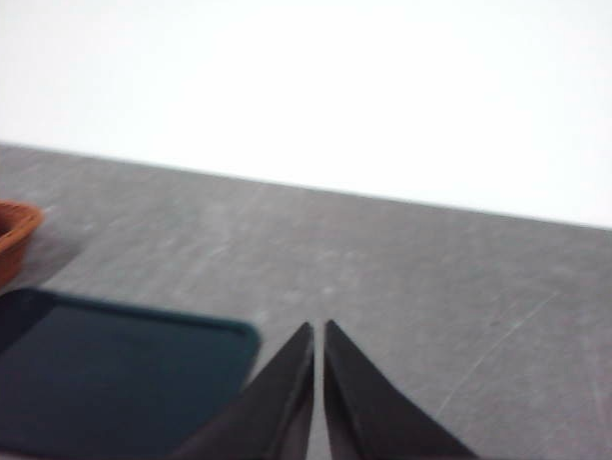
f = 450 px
How far is the spot at pixel (547, 265) away from the spot at pixel (76, 53) (centimeters)? -> 77.4 cm
Can you tell how far the spot at pixel (76, 53) is from the camera (centimeters)? -> 72.8 cm
Compute the depth of the spot at pixel (9, 295) in camera coordinates. [centimeters] -> 46.8 cm
Please compute the straight-line distance between the spot at pixel (257, 307) and the spot at pixel (586, 401). [centimeters] -> 32.3 cm
What's the z-distance of the spot at pixel (547, 265) from the camera (centimeters)? -> 59.8 cm
